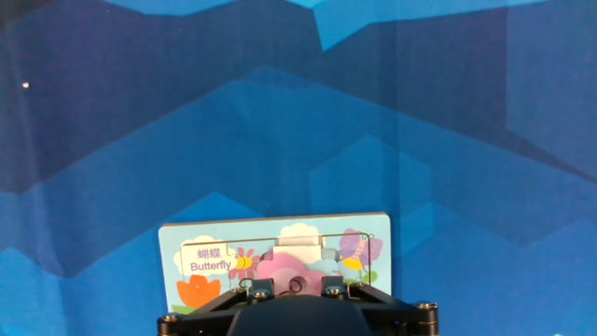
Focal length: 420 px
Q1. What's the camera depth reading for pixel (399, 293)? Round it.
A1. Approx. 28 cm.

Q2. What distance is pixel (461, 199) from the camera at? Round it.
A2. Approx. 27 cm.

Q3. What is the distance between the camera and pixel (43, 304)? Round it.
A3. Approx. 28 cm.

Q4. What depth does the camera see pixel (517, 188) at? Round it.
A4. Approx. 27 cm.

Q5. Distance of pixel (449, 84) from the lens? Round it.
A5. Approx. 26 cm.

